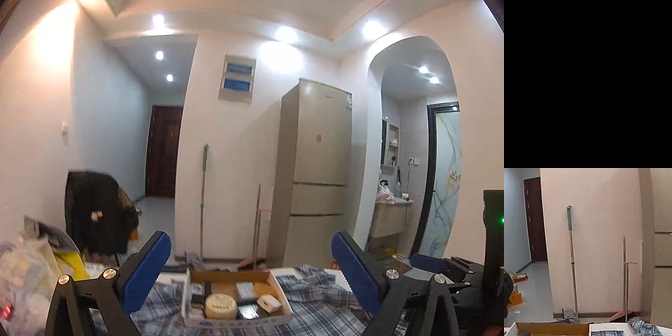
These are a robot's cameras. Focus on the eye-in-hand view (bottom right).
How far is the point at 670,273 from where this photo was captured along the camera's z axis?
129.8cm

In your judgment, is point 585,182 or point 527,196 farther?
point 527,196

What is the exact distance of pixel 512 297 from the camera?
7.442 feet

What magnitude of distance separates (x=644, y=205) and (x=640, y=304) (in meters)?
1.001

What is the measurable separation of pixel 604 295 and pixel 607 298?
0.169 feet

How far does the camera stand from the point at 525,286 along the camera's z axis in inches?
117.70

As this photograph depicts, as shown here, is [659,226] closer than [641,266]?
Yes

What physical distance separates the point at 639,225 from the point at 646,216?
253mm

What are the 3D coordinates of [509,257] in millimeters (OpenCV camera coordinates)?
(-1556, 64, 3469)

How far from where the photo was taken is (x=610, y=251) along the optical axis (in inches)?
70.23

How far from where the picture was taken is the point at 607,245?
177.9cm

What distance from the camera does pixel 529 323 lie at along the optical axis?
510 mm

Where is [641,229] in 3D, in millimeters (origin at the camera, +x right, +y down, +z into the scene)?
(507, -224, 1727)

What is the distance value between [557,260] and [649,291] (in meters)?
0.936

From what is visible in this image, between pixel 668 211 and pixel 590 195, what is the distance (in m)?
0.771

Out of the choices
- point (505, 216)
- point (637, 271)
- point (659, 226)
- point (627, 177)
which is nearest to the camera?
point (659, 226)

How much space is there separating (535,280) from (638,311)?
2.056 metres

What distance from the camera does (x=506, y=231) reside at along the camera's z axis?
3.427 meters

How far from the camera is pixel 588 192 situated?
1712 mm

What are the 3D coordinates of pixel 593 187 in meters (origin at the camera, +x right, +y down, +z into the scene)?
(0.055, -0.615, 1.699)

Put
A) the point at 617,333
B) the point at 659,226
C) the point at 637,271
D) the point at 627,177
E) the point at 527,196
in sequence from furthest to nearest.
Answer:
the point at 527,196 > the point at 637,271 > the point at 627,177 > the point at 659,226 > the point at 617,333

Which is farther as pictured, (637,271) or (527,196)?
(527,196)

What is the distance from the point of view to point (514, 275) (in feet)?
11.034
